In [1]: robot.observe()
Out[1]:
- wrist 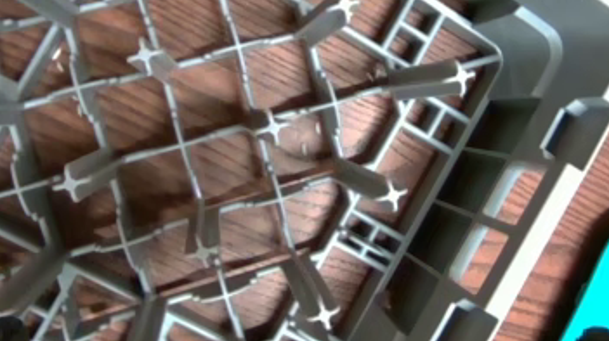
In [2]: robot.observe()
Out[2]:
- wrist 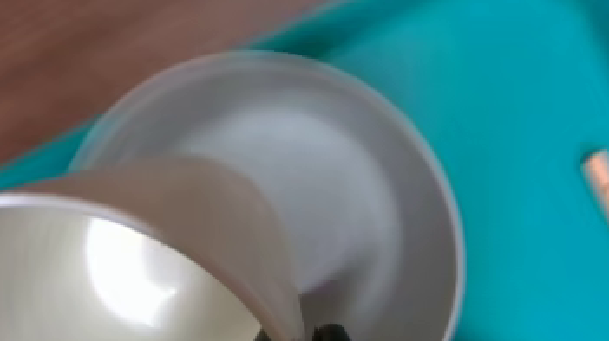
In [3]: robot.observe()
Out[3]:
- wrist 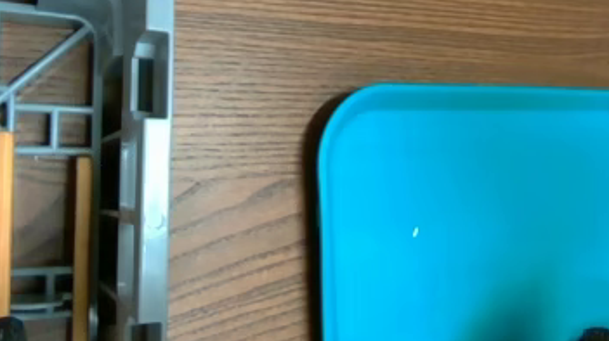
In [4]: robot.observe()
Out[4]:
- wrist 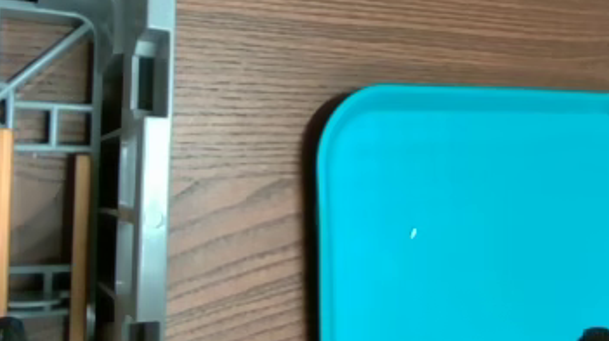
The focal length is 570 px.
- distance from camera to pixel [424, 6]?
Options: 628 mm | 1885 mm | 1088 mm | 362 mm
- 362 mm
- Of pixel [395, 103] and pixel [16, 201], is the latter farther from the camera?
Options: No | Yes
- No
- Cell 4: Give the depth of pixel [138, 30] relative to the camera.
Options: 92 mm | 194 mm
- 194 mm
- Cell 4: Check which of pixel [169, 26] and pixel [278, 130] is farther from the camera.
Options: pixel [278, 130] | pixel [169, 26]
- pixel [278, 130]
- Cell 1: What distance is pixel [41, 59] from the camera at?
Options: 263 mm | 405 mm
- 263 mm
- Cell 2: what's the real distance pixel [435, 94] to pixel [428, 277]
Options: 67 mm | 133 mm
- 67 mm
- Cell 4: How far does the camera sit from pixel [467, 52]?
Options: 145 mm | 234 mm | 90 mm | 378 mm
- 378 mm
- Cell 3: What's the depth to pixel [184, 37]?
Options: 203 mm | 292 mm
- 292 mm
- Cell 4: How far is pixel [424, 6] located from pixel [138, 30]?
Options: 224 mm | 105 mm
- 224 mm
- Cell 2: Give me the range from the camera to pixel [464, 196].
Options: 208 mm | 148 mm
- 208 mm
